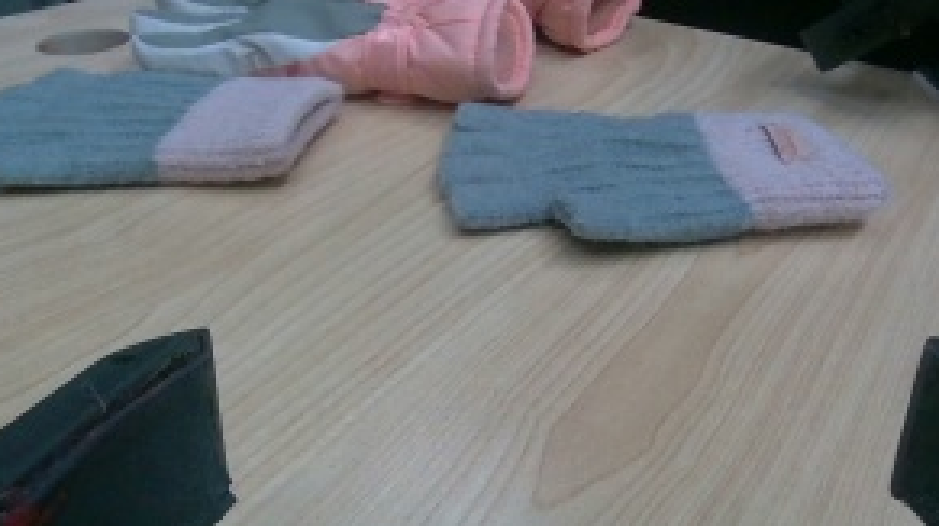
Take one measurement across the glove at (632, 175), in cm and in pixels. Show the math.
Physical span ~ 16.0 cm
Edges: (440, 169), (882, 183)
Apparent span = sqrt((882 - 440)**2 + (183 - 169)**2) = 442 px
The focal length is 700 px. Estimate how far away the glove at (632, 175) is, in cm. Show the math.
Distance = focal length * physical span / apparent span = 700 * 16.0 / 442 = 25.3 cm
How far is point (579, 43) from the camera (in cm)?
39.0
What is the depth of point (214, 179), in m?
0.266
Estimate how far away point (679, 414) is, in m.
0.179
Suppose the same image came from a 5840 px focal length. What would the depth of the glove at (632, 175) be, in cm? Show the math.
Distance = focal length * physical span / apparent span = 5840 * 16.0 / 442 = 211.4 cm
